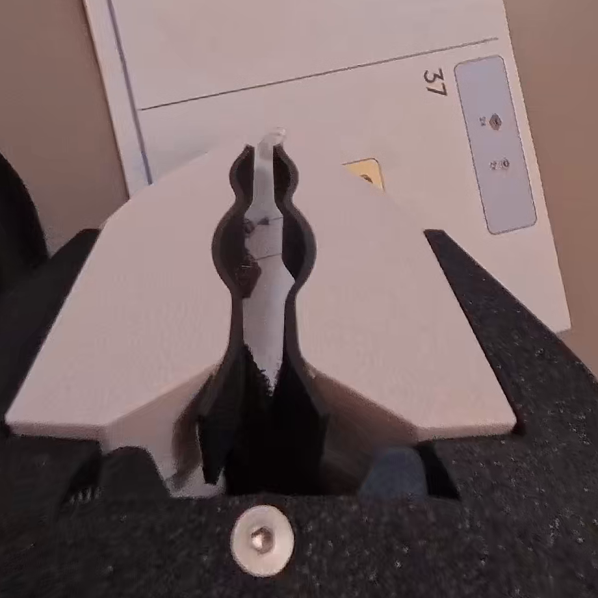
How much distance separates the camera from the spot at (309, 361)?
Answer:
0.076 meters
How much distance separates the camera from the spot at (521, 208)?
Answer:
0.169 meters
How much distance separates the camera from the spot at (206, 272)?
Answer:
0.087 meters
How much distance separates the camera from the spot at (314, 139)?
Answer:
0.152 meters
How much distance separates the camera from the spot at (564, 78)?
Answer:
0.163 meters
